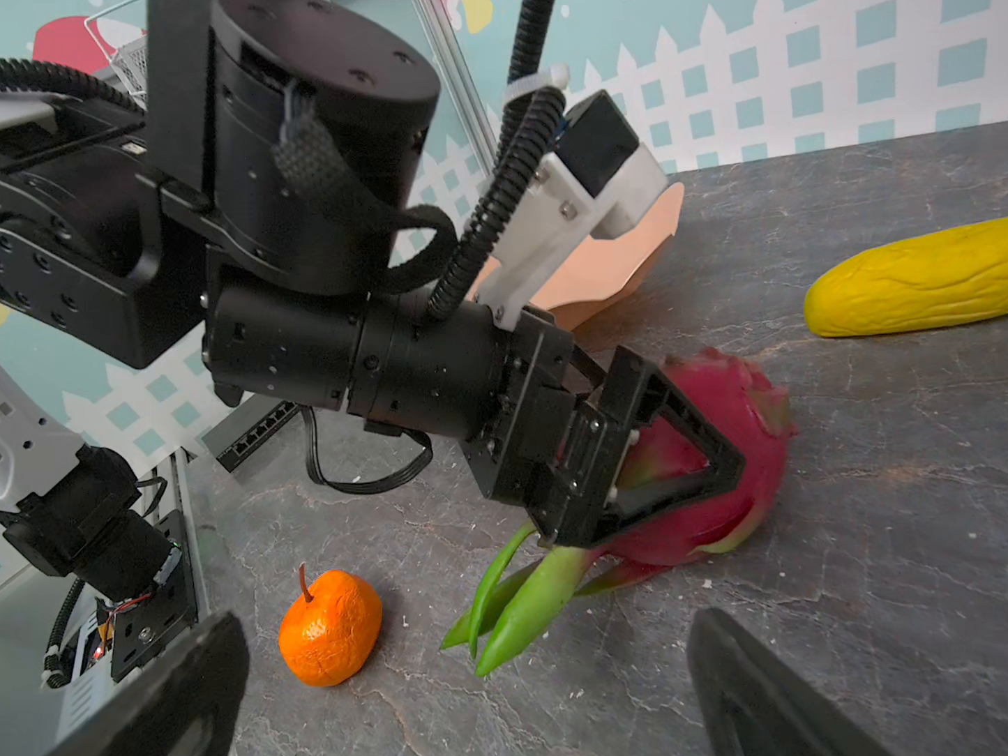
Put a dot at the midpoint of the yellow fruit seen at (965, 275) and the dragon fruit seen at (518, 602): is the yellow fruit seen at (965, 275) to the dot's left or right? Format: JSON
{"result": "right"}
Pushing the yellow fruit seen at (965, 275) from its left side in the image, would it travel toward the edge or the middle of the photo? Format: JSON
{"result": "the edge"}
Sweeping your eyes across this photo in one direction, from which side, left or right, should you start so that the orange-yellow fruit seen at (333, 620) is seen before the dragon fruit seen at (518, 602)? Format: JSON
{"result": "left"}
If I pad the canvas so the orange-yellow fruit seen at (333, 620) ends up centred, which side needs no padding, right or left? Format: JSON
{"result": "right"}
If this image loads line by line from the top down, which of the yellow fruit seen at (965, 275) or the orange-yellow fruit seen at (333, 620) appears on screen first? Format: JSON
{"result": "the yellow fruit"}
